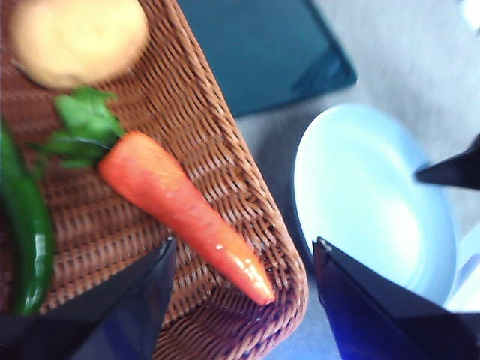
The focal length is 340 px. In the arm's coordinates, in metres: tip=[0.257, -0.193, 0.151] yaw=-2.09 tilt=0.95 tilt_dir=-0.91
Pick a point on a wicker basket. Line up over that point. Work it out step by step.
Wicker basket: pixel (248, 187)
Spot straight below the gripper: (154, 309)
Offset right in the picture: about 0.042 m
Offset up in the picture: about 0.076 m
Picture right, in the arm's axes = (cos(yaw), sin(yaw)) = (cos(-2.09), sin(-2.09)) = (-0.496, -0.868)
Picture up, in the arm's axes = (-sin(yaw), cos(yaw)) = (0.868, -0.496)
Move = offset right * picture right + offset up * picture up = 0.042 * (-0.496, -0.868) + 0.076 * (0.868, -0.496) = (0.045, -0.074) m
Target = tip + move = (0.257, -0.193) + (0.045, -0.074) = (0.302, -0.267) m
Distance to move = sqrt(0.045^2 + (-0.074)^2) = 0.087 m
Already lined up (within 0.02 m)? 0.087 >= 0.02, so no
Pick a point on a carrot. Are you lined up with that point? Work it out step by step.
Carrot: pixel (180, 207)
Spot straight below the gripper: (154, 309)
Offset right in the picture: about -0.003 m
Offset up in the picture: about 0.054 m
Picture right, in the arm's axes = (cos(yaw), sin(yaw)) = (cos(-2.09), sin(-2.09)) = (-0.496, -0.868)
Picture up, in the arm's axes = (-sin(yaw), cos(yaw)) = (0.868, -0.496)
Move = offset right * picture right + offset up * picture up = -0.003 * (-0.496, -0.868) + 0.054 * (0.868, -0.496) = (0.048, -0.024) m
Target = tip + move = (0.257, -0.193) + (0.048, -0.024) = (0.305, -0.217) m
Distance to move = sqrt(0.048^2 + (-0.024)^2) = 0.054 m
Lined up (within 0.02 m)? 0.054 >= 0.02, so no
